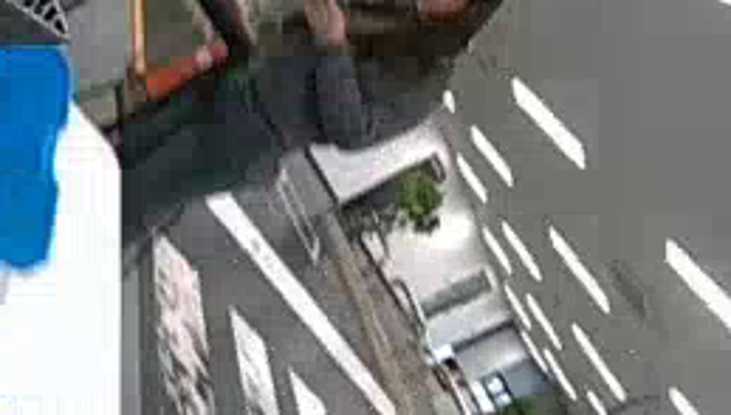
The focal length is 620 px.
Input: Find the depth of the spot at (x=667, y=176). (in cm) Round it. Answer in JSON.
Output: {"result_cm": 394}
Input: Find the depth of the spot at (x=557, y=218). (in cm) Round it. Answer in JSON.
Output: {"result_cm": 603}
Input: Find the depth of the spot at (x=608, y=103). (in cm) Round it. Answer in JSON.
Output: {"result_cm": 423}
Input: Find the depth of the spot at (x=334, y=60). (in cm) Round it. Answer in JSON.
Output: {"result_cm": 138}
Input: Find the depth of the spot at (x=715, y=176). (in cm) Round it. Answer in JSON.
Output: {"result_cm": 349}
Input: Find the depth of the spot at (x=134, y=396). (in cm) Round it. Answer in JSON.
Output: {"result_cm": 198}
